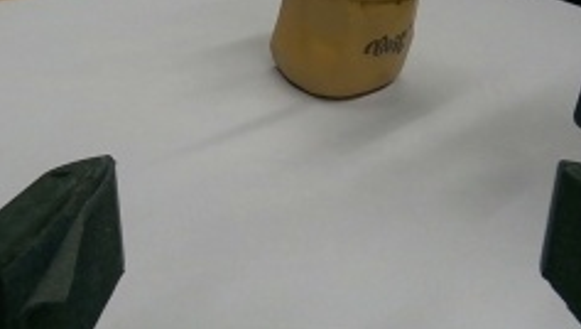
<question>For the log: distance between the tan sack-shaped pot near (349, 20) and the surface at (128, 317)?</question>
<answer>7.3 inches</answer>
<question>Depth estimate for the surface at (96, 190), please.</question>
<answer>3.3 inches</answer>
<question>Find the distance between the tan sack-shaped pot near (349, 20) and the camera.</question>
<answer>11.1 inches</answer>
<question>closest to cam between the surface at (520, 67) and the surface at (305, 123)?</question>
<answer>The surface at (305, 123)</answer>
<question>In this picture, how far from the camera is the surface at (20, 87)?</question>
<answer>11.2 inches</answer>
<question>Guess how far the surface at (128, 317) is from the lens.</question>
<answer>7.0 inches</answer>
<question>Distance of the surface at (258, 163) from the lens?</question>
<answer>10.1 inches</answer>
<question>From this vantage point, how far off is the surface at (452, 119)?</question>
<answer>12.3 inches</answer>
